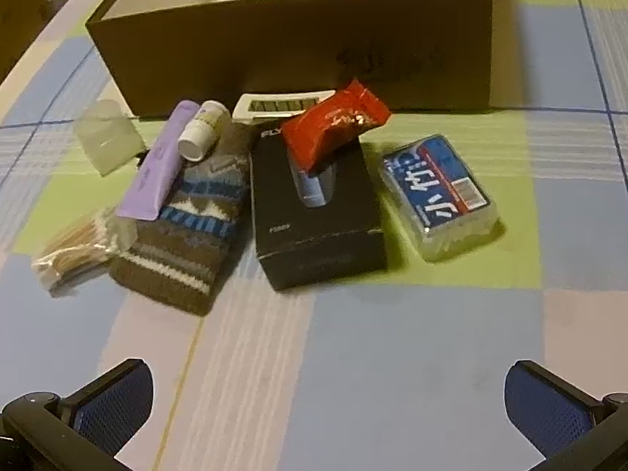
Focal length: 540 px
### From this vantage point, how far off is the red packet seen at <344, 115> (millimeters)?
Roughly 350 mm.

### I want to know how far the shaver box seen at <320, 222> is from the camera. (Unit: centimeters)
The camera is 33.4 cm from the shaver box seen at <320, 222>.

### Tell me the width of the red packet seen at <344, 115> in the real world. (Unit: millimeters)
It's about 33 mm across.

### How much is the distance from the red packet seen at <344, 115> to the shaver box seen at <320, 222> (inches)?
Around 2.9 in.

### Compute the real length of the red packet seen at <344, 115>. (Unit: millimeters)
That's around 70 mm.

